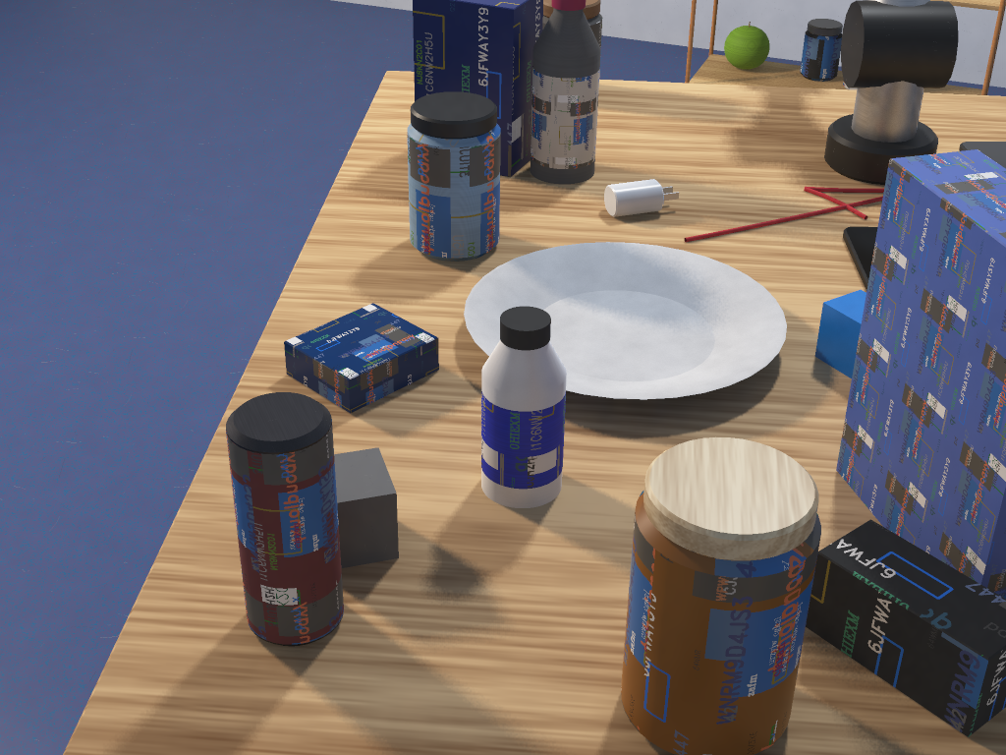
The true length of the bottle seen at [523, 413], not its pixel size, is 5 inches.
The true length of the can, not its pixel size, is 5 inches.
From the image, the width of the bottle seen at [523, 413] is estimated at 2 inches.
From the image, the width of the can is estimated at 2 inches.
Side to side, the width of the box seen at [362, 357] is about 4 inches.
Depth-wise, of the bottle seen at [523, 413] and the can, the nearer is the can.
